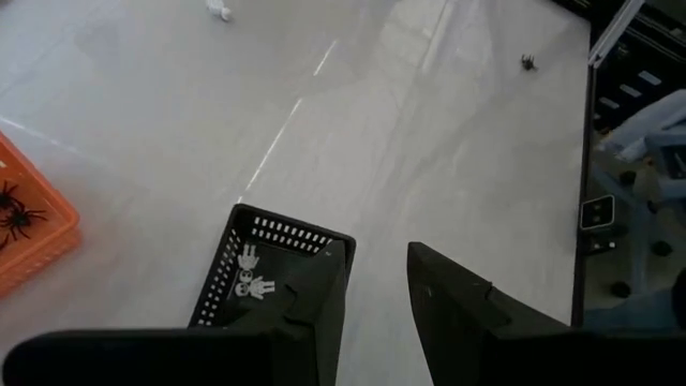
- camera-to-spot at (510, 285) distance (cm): 40.7
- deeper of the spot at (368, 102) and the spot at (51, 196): spot at (368, 102)
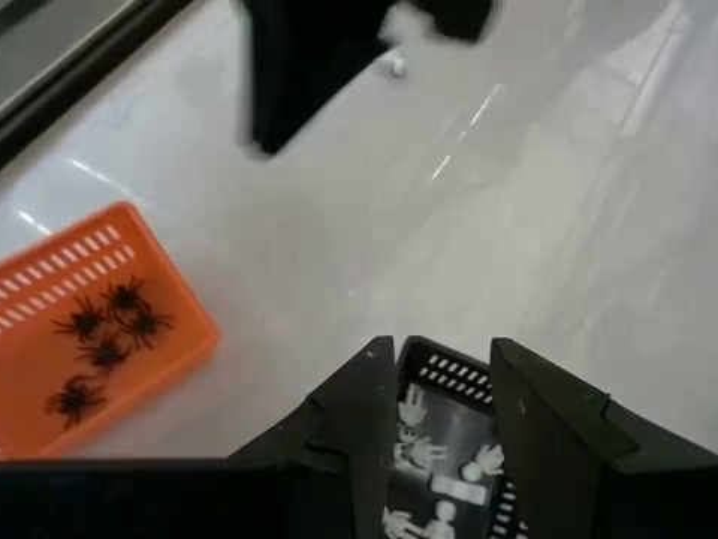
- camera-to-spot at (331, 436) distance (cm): 6.4
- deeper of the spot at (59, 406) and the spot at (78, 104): spot at (78, 104)
